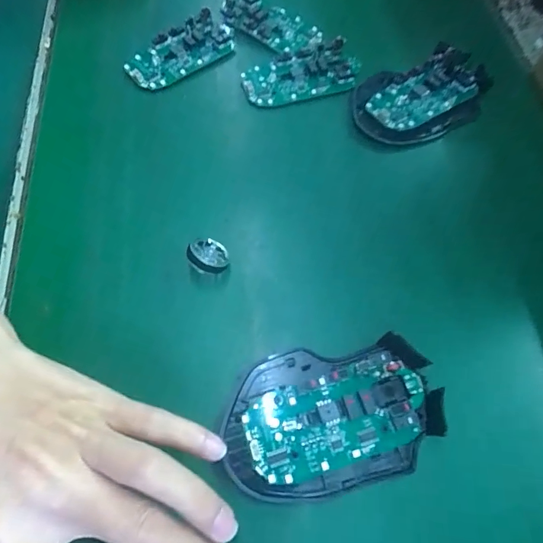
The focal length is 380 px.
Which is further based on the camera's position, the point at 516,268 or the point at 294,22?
the point at 516,268

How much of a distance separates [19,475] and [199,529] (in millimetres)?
72

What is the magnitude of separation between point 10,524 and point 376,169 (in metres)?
0.31

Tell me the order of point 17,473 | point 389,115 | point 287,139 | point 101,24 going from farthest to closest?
point 101,24 → point 287,139 → point 389,115 → point 17,473

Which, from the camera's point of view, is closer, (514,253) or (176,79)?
(176,79)

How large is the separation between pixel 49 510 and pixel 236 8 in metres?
0.36

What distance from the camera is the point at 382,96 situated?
0.980 feet

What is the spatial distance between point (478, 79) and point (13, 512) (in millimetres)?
386

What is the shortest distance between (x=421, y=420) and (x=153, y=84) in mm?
300

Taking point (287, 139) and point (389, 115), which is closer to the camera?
point (389, 115)

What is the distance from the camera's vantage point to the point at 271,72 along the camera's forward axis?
306mm

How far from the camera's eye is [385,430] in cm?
19.9

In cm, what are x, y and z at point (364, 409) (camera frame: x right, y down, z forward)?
(4.9, 7.3, 20.2)

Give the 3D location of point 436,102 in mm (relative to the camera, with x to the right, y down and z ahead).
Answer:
(128, -131, 296)

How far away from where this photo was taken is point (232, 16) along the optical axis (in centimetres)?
32.3

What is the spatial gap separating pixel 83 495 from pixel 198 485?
4.3 centimetres

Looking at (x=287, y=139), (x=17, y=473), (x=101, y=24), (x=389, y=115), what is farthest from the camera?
(x=101, y=24)

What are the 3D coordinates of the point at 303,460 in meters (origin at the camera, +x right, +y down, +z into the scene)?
(0.016, 0.095, 0.192)

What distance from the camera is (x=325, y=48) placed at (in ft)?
1.02

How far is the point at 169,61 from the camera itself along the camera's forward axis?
310 mm

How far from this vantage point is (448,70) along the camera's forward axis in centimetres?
30.6

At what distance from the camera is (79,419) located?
0.527 feet

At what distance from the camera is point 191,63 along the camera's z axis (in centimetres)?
31.0
